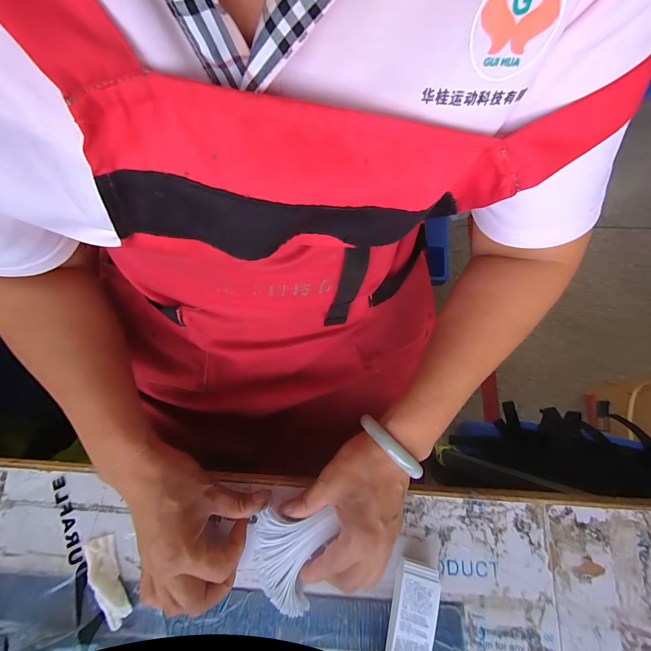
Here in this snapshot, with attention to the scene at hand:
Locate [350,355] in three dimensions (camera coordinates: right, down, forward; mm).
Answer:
(30, 36, 359)

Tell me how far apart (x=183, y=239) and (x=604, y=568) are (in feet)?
1.50

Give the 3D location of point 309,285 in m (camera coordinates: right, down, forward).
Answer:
(-0.015, -0.037, 0.277)

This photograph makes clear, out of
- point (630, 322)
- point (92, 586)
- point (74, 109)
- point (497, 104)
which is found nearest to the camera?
point (74, 109)

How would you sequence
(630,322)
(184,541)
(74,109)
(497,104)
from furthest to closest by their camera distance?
(630,322) → (184,541) → (497,104) → (74,109)

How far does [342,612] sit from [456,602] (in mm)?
105

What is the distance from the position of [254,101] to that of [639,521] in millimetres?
466

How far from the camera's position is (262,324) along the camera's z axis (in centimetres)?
31.5

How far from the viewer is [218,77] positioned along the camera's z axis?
0.15m

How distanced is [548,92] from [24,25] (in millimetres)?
235

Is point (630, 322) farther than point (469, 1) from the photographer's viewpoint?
Yes

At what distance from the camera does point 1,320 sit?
0.26 meters

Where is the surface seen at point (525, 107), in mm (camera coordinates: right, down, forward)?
(110, -120, 167)

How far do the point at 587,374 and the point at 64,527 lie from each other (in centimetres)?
141.2

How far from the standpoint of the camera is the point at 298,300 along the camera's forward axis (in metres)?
0.29

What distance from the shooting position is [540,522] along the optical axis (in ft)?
0.95

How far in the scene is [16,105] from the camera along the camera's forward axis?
137mm

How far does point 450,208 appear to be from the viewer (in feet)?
0.80

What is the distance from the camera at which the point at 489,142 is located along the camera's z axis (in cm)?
17.6

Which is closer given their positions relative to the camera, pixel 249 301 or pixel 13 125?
pixel 13 125

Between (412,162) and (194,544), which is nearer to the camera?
(412,162)

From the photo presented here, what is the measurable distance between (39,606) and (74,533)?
60mm

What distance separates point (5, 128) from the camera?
139mm
